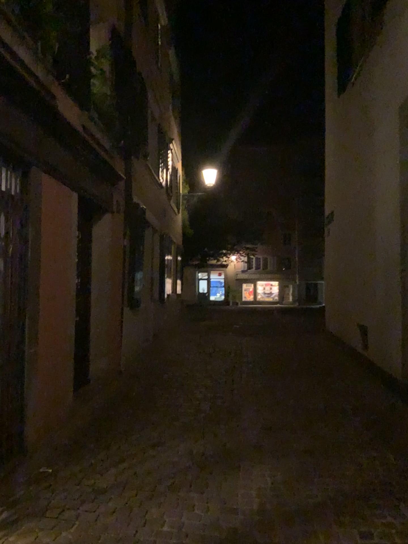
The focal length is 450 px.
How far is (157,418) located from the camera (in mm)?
4152

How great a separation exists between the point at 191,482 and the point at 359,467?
46.3 inches

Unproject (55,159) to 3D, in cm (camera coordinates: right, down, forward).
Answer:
(-121, -87, 372)

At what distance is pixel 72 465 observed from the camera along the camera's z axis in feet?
10.3

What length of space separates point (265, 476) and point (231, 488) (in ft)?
0.94

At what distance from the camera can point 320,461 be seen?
129 inches

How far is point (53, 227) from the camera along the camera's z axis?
368 centimetres

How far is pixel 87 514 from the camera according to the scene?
2.56 m

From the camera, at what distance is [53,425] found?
370 cm

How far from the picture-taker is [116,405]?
14.7 ft

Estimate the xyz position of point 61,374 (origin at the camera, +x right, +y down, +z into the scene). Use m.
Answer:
(-1.21, 0.92, 3.88)

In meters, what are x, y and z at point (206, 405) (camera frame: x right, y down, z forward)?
(0.03, 1.41, 4.57)

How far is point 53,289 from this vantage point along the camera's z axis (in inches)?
145

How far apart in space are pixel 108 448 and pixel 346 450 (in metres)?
1.81

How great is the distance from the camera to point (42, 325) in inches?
140
